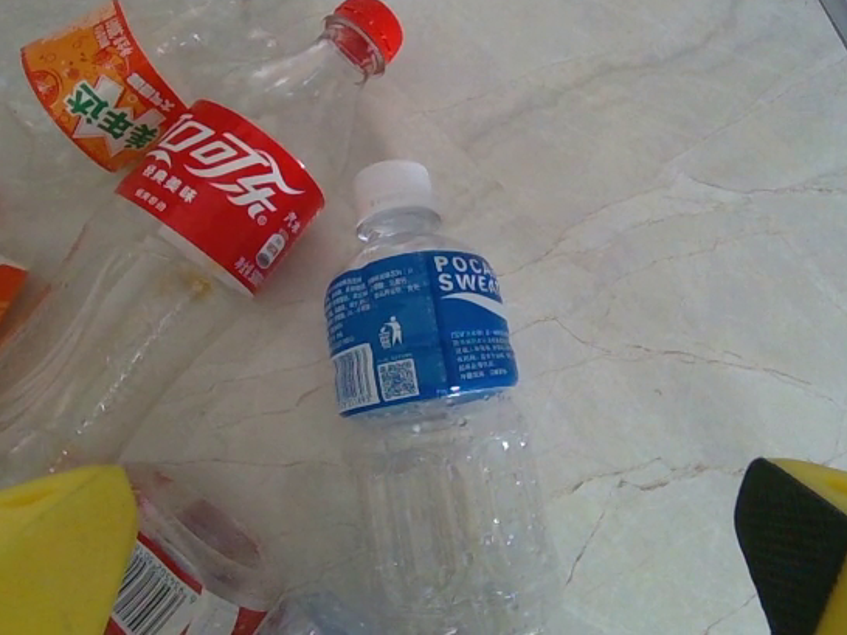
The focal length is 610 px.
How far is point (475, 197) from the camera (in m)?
0.27
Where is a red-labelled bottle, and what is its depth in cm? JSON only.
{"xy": [225, 193], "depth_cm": 20.4}
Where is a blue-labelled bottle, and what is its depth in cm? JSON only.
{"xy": [422, 340], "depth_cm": 18.9}
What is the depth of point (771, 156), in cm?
29.1
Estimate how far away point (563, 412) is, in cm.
24.9
